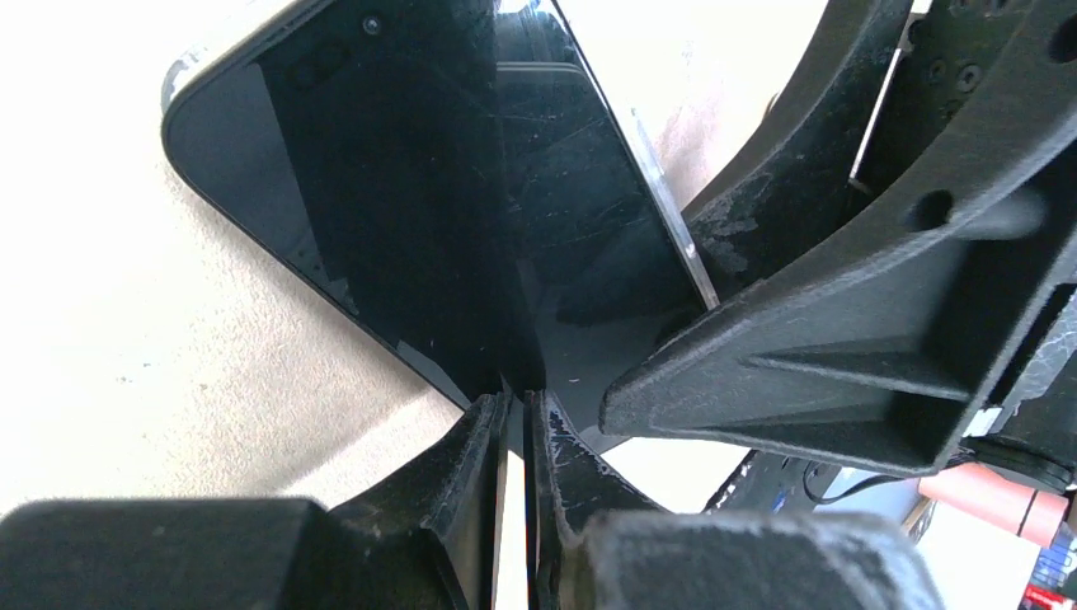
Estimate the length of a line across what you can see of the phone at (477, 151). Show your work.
Actual size ≈ 7.4 cm
Edges: (345, 314), (572, 37)
Size in pixels = √((572 − 345)² + (314 − 37)²) = 358 px
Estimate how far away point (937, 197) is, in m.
0.10
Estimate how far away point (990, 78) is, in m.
0.10
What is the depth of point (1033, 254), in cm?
10.2
